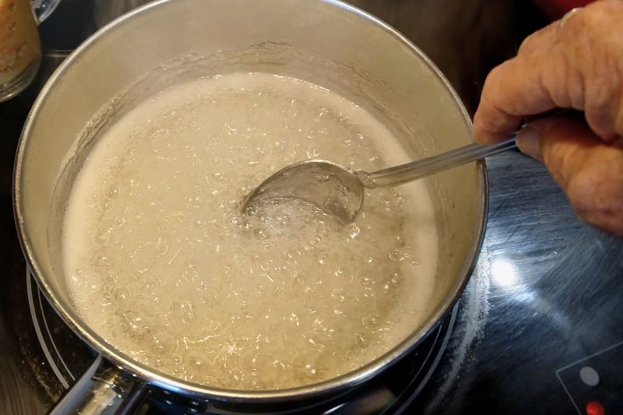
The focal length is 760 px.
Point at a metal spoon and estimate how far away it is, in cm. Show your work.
Pixel: (353, 184)
Edge pixels: (245, 200), (514, 146)
Size in the image = √((514 - 245)² + (200 - 146)²) = 274 px
Physical size ≈ 13.2 cm
Depth = focal length × physical size / size in the image = 760 × 13.2 / 274 = 36.6 cm
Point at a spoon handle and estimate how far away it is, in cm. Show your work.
Pixel: (434, 163)
Edge pixels: (364, 184), (514, 142)
Size in the image = √((514 - 364)² + (184 - 142)²) = 156 px
Physical size ≈ 6.6 cm
Depth = focal length × physical size / size in the image = 760 × 6.6 / 156 = 32.2 cm
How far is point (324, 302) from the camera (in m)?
0.344
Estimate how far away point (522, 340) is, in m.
0.337
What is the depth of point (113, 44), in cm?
35.7
